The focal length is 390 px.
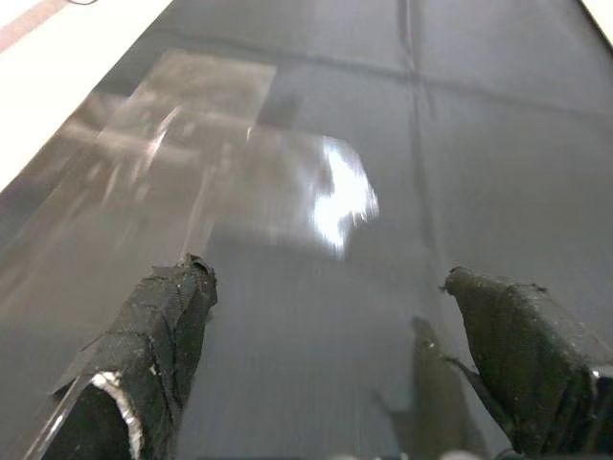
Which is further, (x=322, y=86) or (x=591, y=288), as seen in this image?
(x=322, y=86)

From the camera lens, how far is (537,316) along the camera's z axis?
7.1 centimetres

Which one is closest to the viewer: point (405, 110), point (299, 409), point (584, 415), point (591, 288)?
point (584, 415)

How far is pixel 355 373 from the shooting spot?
117 millimetres

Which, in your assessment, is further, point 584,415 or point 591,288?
point 591,288

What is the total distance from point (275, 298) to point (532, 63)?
0.867 ft

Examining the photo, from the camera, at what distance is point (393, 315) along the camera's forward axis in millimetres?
131

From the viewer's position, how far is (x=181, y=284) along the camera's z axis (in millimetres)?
82

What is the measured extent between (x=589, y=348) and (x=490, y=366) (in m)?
0.03

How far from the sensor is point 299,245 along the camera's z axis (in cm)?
14.4

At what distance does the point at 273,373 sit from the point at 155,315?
52mm

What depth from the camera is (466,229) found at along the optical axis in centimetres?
16.3

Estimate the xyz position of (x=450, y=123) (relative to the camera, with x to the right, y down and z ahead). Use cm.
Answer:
(7.8, -6.0, 21.7)

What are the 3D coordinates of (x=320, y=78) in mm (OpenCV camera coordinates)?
(6, -90, 228)

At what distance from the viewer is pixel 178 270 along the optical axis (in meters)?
0.09

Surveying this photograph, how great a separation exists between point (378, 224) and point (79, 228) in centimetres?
10.9

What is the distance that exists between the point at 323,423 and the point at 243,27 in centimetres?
23.9

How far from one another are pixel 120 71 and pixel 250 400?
0.18m

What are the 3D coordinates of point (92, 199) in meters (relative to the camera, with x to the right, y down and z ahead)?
(-0.079, -0.012, 0.144)

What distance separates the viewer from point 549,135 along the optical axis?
0.22m

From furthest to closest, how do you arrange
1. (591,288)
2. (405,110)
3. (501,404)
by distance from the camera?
(405,110) > (591,288) > (501,404)

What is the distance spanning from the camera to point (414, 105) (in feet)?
0.73
